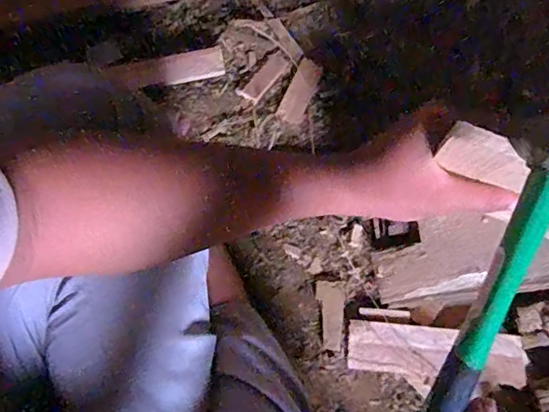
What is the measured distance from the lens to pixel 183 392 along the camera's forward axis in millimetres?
435

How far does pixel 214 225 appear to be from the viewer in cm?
38.6

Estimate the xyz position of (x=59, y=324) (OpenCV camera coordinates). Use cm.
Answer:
(-16.9, 9.3, 39.5)

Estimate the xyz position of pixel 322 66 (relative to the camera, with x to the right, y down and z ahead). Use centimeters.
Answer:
(6.5, -19.0, 67.6)

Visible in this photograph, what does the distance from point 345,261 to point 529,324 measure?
0.221 metres

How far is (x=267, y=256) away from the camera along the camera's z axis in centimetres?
60.8

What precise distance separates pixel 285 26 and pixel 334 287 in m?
0.360

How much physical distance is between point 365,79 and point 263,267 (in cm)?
29.4

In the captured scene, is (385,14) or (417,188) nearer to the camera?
(417,188)

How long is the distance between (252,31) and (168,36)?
0.381 ft

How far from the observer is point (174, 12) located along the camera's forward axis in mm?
698

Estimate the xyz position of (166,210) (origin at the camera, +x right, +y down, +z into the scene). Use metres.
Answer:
(-0.079, 0.003, 0.369)

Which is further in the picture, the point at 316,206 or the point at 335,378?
the point at 335,378

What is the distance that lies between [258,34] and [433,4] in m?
0.250

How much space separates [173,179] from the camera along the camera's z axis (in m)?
0.370

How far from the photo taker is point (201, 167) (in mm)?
382

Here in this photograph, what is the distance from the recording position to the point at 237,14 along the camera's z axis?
0.697 metres

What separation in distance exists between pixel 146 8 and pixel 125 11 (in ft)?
0.095

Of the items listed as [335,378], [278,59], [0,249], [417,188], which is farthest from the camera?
[278,59]

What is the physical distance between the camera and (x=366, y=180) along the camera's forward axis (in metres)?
0.380

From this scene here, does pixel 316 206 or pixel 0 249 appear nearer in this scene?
pixel 0 249

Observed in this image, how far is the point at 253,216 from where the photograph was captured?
39.1cm

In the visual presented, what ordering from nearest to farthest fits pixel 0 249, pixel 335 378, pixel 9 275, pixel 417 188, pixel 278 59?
pixel 0 249, pixel 9 275, pixel 417 188, pixel 335 378, pixel 278 59
